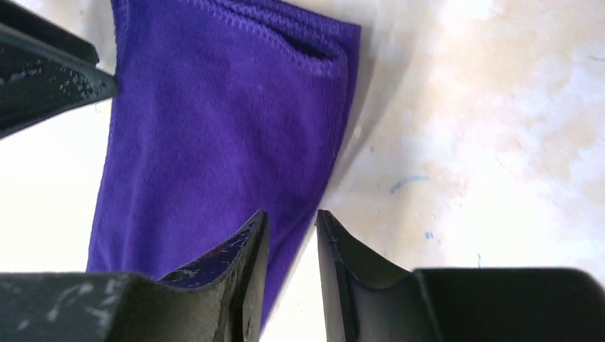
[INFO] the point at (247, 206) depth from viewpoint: 171 millimetres
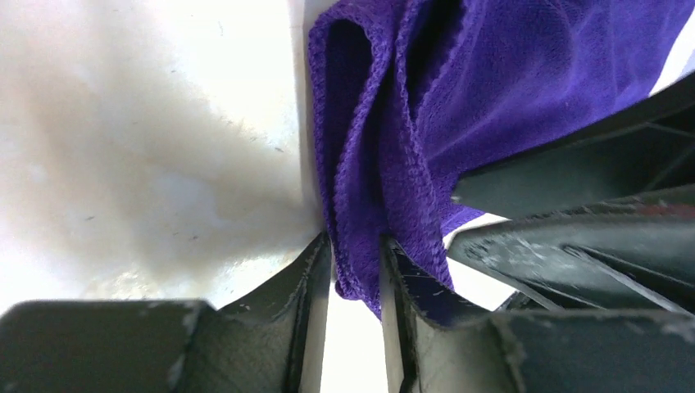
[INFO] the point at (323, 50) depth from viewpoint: 101 millimetres
